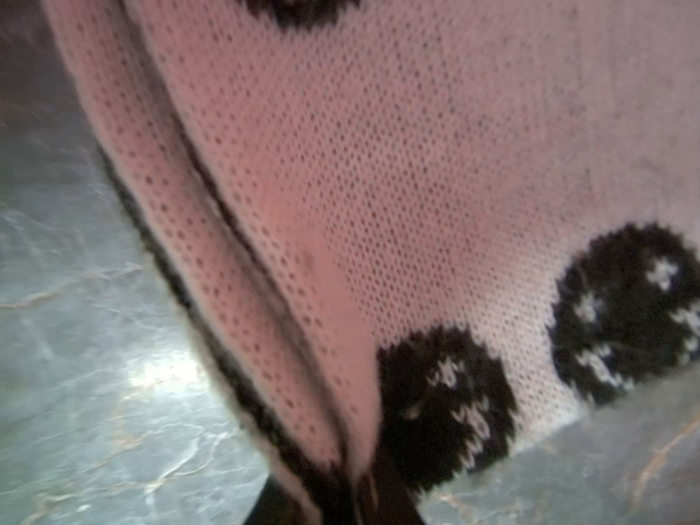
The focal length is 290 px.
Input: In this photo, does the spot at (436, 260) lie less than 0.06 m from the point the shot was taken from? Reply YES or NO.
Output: NO
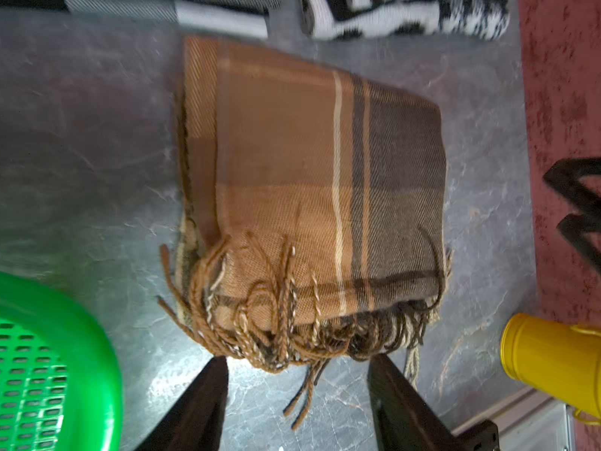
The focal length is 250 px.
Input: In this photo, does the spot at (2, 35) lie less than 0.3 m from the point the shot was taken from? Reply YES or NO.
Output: YES
